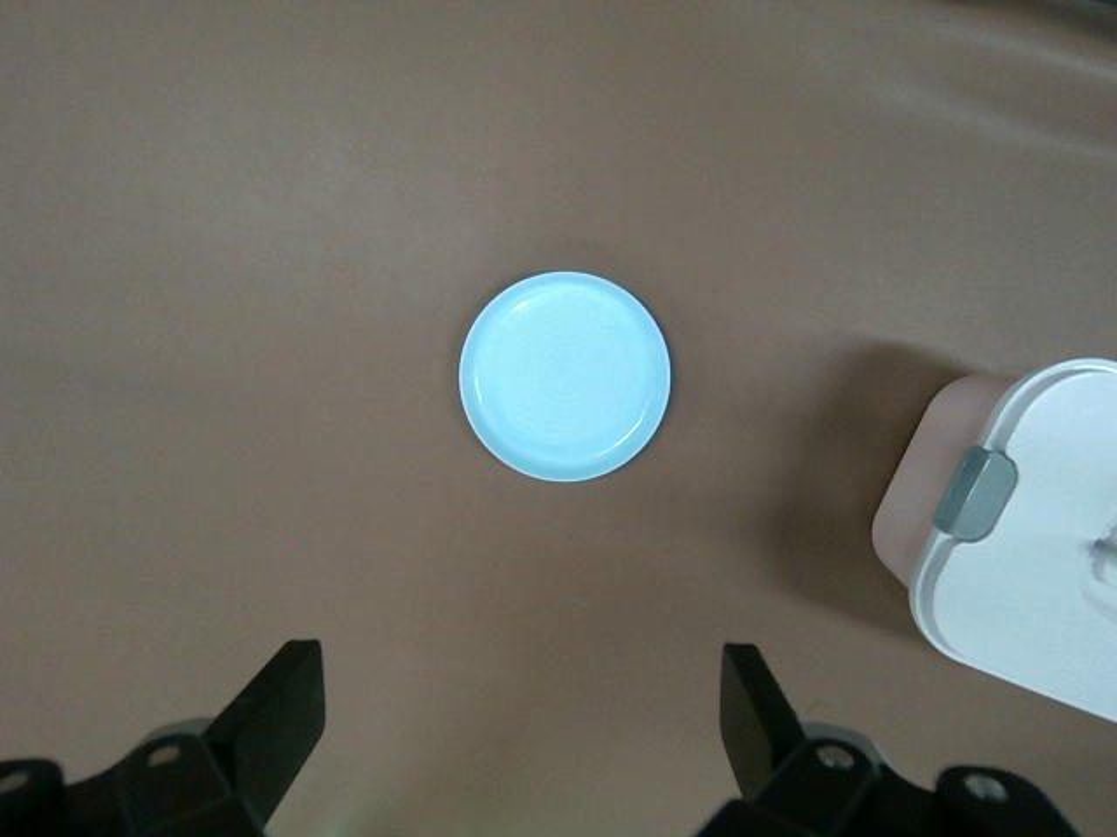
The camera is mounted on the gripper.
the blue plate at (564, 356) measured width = 18.5 centimeters
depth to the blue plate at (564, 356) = 60.3 centimeters
